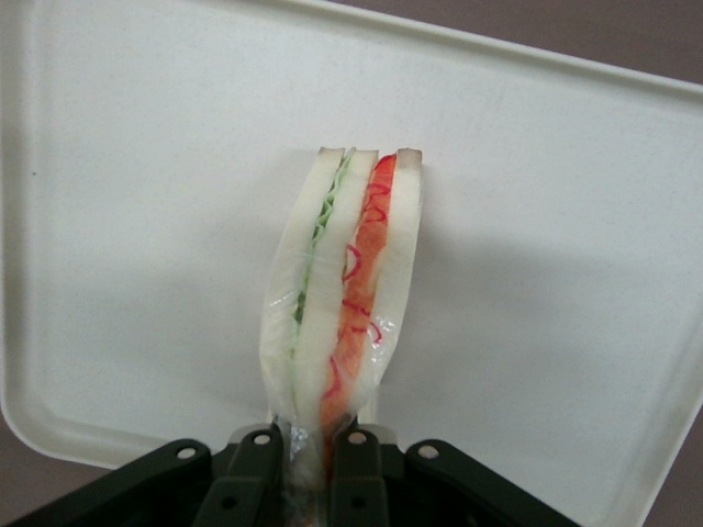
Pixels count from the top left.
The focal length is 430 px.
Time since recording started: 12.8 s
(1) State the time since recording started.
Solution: 12.8 s
(2) Is it point column 452, row 340 or point column 339, row 469 that's farther from the camera?
Solution: point column 452, row 340
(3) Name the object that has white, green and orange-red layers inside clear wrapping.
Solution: A wrapped sandwich
(4) What is the depth value of the sandwich at column 341, row 296? In metres, please. No need to be exact.
Solution: 0.13
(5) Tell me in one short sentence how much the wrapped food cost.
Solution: The photo can't show what it cost.
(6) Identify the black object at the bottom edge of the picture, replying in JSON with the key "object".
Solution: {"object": "gripper"}
(7) What depth does the camera see point column 466, row 296 at? In metres, please. No need to be exact.
Solution: 0.23
